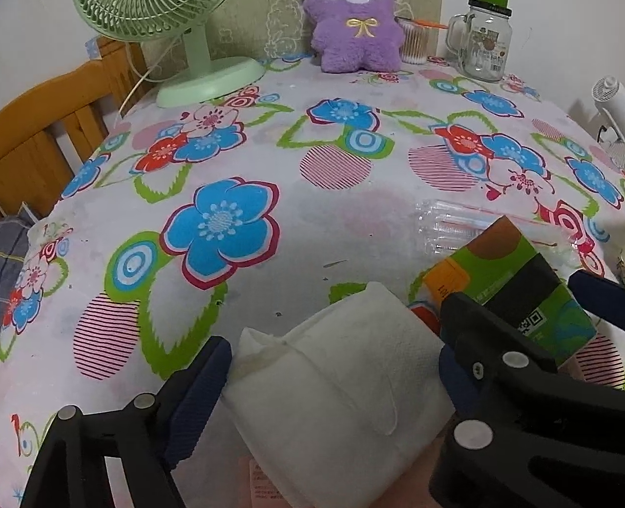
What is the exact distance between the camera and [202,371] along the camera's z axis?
86 mm

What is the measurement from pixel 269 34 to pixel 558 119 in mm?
495

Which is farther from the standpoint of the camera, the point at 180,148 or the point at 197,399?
the point at 180,148

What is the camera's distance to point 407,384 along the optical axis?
0.315 ft

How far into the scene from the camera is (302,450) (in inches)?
3.28

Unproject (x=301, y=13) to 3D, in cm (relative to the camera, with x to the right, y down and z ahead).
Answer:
(-2.8, -41.8, 40.0)

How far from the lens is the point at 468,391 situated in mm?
70

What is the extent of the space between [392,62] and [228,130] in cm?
26.1

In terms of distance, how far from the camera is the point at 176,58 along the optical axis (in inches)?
16.95

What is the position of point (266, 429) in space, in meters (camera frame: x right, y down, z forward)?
(-0.016, 0.058, 0.088)

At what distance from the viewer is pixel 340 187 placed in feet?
0.669

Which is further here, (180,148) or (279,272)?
(180,148)

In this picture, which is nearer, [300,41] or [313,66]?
[313,66]

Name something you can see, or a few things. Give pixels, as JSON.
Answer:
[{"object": "wooden chair", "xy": [28, 138]}, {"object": "glass jar", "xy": [482, 40]}]

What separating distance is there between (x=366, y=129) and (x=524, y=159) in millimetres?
156

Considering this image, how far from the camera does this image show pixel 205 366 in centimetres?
8.9

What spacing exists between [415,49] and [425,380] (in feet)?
1.644

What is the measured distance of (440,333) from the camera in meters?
0.119
